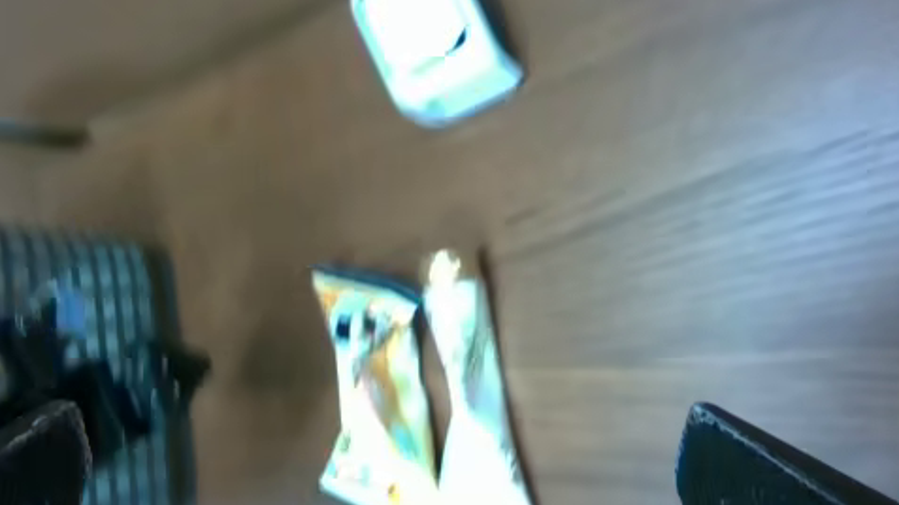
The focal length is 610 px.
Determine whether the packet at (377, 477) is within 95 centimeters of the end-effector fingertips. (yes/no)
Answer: Yes
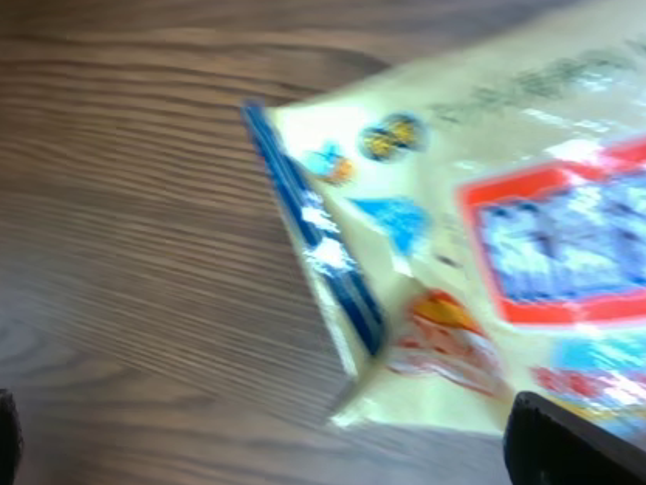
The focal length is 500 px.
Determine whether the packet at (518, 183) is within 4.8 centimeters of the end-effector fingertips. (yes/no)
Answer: No
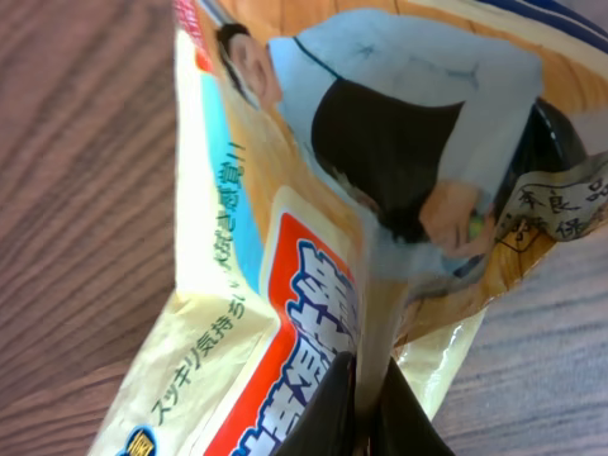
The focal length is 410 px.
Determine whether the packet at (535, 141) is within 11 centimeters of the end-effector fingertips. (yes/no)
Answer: Yes
